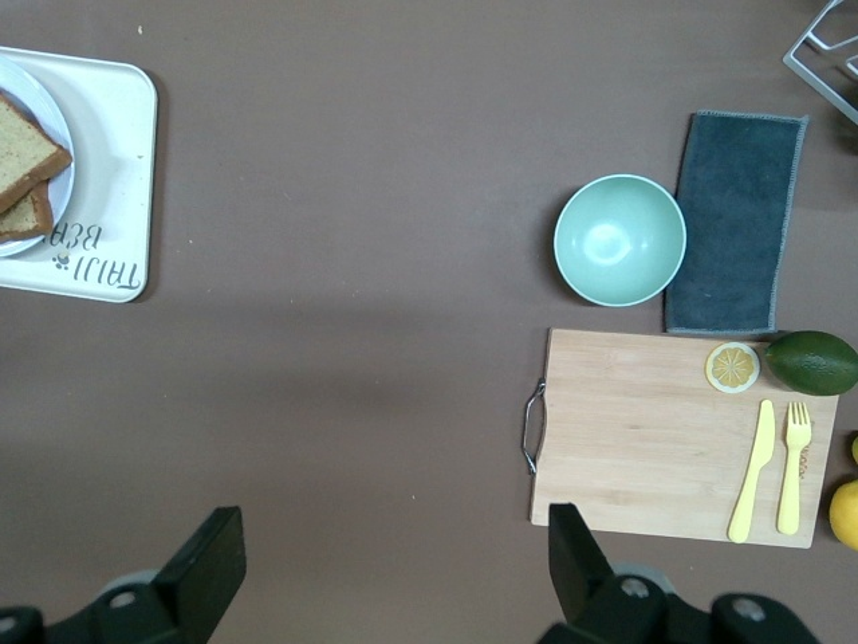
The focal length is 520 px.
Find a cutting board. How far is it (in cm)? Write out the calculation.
Pixel: (645, 446)
Edge pixels: (545, 424), (828, 448)
Apparent size = √((828 - 545)² + (448 - 424)²) = 284 px
True size ≈ 32.6 cm
Depth = focal length · true size / apparent size = 520 · 32.6 / 284 = 59.7 cm
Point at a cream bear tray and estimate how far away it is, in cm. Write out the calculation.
Pixel: (94, 258)
Edge pixels: (68, 296), (79, 57)
Apparent size = √((79 - 68)² + (296 - 57)²) = 239 px
True size ≈ 27.1 cm
Depth = focal length · true size / apparent size = 520 · 27.1 / 239 = 59.0 cm
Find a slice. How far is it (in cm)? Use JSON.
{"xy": [31, 157], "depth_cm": 54.7}
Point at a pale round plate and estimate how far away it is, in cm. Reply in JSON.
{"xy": [46, 108], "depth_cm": 58.2}
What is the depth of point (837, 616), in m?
0.62
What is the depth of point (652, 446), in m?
0.59
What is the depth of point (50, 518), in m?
0.66
